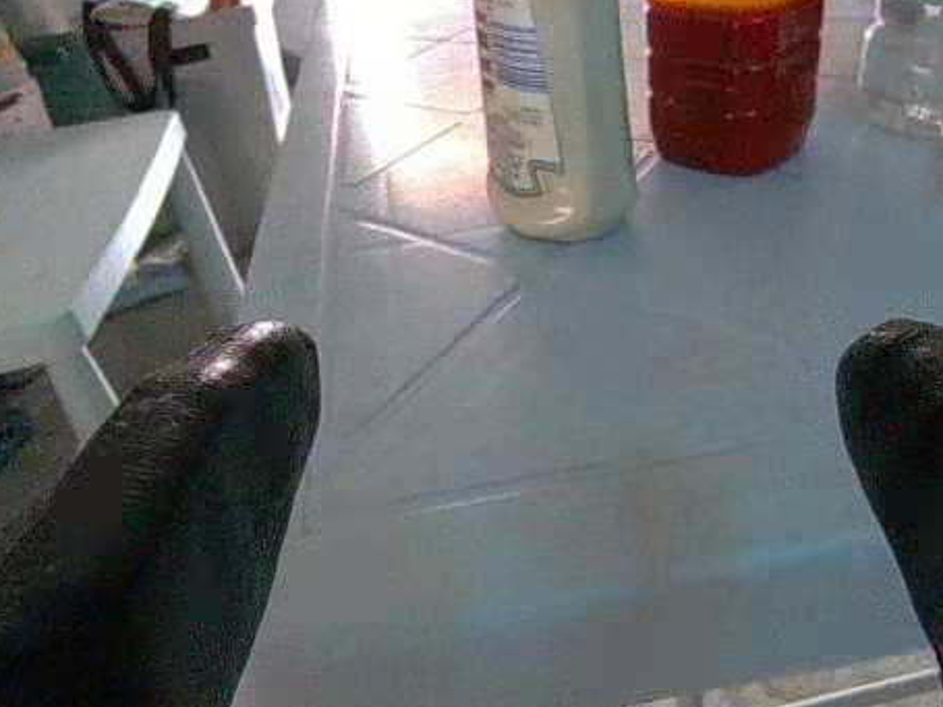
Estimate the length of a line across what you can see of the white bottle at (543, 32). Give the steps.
Physical size: about 4.7 cm
Edge pixels: (475, 37), (620, 27)
Size in pixels = sqrt((620 - 475)^2 + (37 - 27)^2) = 145 px
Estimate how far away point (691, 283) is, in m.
0.26
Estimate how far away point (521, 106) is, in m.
0.26
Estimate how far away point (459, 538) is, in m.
0.19
